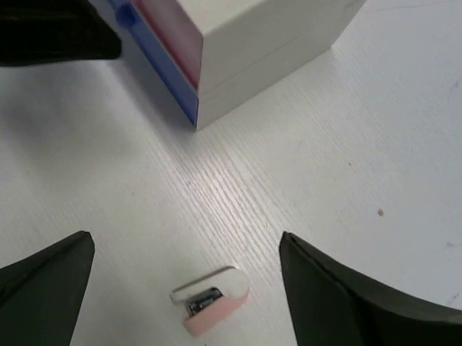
Would the box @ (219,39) remain out ahead of the end effector after it moves 60 mm forward? (yes/no)
Answer: yes
On which side, left or right, of the fingers is the box?
Answer: right
